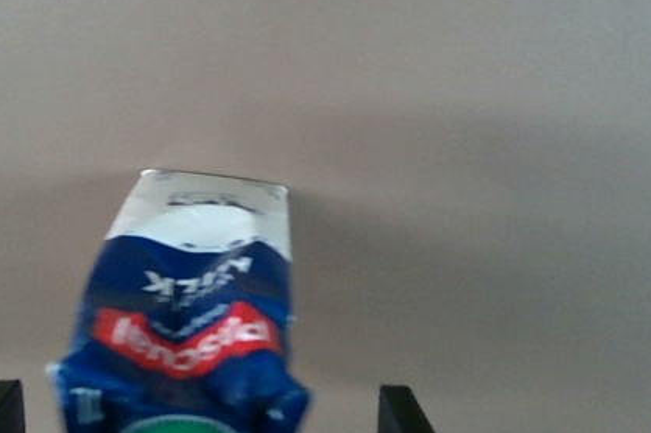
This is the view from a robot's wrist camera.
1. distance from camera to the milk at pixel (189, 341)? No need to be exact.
6 in
